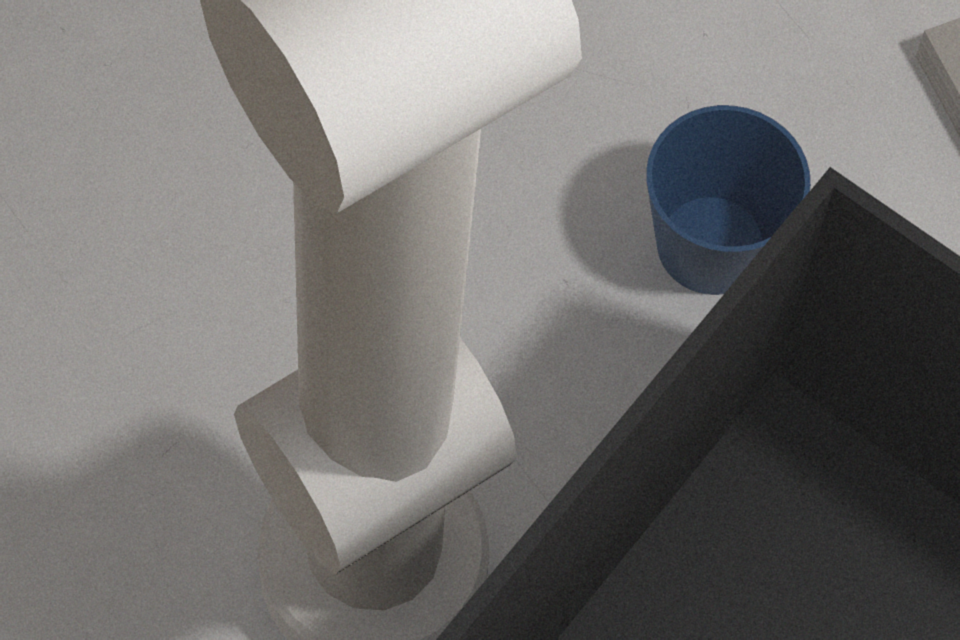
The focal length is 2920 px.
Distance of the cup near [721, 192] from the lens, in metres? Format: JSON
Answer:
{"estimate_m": 1.60}
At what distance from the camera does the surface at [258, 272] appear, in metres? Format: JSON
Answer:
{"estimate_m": 1.58}
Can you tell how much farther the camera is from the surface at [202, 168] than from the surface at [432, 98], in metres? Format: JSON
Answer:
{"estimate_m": 0.64}
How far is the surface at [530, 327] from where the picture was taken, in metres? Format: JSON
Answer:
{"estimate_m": 1.57}
